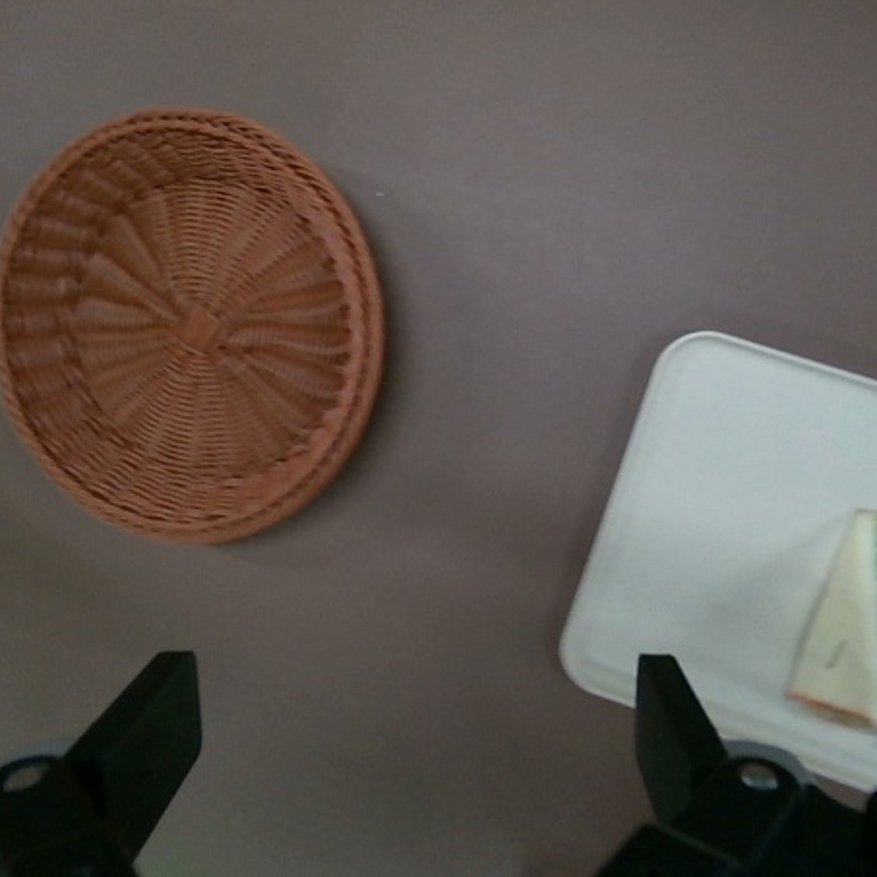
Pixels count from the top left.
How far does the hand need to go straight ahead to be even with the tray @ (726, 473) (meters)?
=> 0.346
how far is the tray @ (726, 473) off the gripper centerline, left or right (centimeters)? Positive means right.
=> +18.3
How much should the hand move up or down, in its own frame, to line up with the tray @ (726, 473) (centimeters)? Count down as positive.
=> +4.0
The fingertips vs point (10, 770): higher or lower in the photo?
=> higher
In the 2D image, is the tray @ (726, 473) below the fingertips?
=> no
